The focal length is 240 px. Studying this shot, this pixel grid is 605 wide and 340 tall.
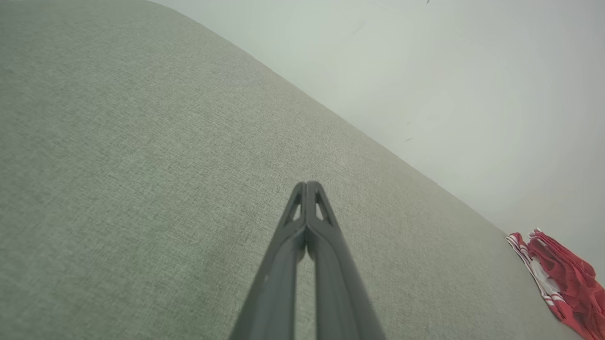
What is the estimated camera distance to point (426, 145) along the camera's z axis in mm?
642

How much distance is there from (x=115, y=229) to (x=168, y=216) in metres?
0.030

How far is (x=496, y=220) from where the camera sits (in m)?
0.730

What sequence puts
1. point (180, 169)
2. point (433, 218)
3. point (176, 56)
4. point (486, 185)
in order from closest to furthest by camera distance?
point (180, 169) → point (176, 56) → point (433, 218) → point (486, 185)

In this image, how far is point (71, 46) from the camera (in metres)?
0.208

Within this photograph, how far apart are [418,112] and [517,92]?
225 millimetres

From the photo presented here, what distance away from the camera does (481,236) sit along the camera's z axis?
41.2 cm

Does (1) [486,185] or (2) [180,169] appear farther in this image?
(1) [486,185]

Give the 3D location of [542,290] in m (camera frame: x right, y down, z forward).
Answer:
(0.442, 0.222, 0.396)

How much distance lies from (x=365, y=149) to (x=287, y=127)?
151 millimetres

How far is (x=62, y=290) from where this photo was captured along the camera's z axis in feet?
0.358

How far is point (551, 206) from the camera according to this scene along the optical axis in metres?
0.676

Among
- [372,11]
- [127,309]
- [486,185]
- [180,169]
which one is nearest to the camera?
[127,309]

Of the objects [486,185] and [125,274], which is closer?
[125,274]

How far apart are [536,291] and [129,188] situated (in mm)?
614

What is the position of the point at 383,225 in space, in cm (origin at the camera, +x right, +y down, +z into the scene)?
(9.1, 6.2, 26.3)

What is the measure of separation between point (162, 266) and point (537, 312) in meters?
0.512

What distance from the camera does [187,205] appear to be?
0.166m

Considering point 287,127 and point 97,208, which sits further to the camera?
point 287,127

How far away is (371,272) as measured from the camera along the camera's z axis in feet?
0.686

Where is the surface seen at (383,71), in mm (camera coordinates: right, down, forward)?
(191, -232, 567)

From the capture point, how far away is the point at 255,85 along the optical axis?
33.1 centimetres

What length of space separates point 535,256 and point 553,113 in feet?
1.173
